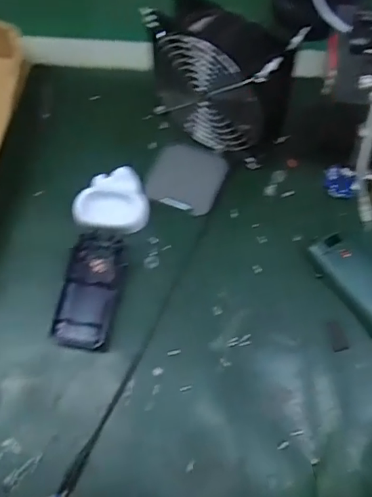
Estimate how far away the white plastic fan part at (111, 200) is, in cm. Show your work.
Opposite edges: (71, 206), (149, 206)
True size ≈ 7.0 cm
Size in the image = 149 - 71 = 78 px
Focal length ≈ 500 px
Depth = focal length · true size / size in the image = 500 · 7.0 / 78 = 44.9 cm
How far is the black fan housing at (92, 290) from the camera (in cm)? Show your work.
Opposite edges: (106, 235), (75, 348)
True size ≈ 9.7 cm
Size in the image = √((106 - 75)² + (348 - 235)²) = 117 px
Depth = focal length · true size / size in the image = 500 · 9.7 / 117 = 41.5 cm
